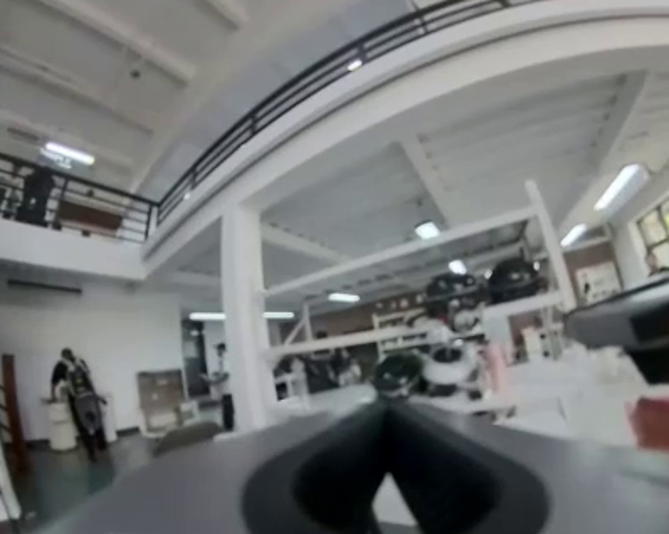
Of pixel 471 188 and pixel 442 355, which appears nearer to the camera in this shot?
pixel 442 355

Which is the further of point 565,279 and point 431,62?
point 431,62

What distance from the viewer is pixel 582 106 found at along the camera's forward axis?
1.310 meters

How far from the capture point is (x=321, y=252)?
3737mm

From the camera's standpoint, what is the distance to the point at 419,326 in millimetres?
1144

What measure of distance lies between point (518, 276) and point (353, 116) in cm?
137.7

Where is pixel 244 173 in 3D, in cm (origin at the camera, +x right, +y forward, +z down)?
(-78.1, 209.8, -79.0)

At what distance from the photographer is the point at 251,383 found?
1737 millimetres

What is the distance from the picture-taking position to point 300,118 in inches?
65.92

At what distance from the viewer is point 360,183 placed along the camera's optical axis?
2.429 meters

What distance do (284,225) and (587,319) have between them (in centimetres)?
312.4

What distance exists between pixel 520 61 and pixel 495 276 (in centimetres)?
126.2

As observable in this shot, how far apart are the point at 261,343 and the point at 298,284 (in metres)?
0.618

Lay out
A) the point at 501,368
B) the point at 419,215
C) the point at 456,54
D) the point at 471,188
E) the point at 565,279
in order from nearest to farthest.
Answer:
1. the point at 565,279
2. the point at 501,368
3. the point at 456,54
4. the point at 471,188
5. the point at 419,215

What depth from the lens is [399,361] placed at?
1405 millimetres

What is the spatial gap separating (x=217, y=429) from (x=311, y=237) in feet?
8.748

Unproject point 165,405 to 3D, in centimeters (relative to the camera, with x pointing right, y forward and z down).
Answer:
(-312.8, 391.7, 241.8)

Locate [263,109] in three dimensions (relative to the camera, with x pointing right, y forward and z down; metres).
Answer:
(-0.838, 2.577, -1.728)

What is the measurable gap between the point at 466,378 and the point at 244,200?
2.027 metres

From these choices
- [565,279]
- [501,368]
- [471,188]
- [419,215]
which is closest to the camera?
[565,279]

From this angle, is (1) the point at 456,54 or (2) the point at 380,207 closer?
(1) the point at 456,54

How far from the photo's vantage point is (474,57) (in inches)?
43.35

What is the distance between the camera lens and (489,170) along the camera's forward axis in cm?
225.0
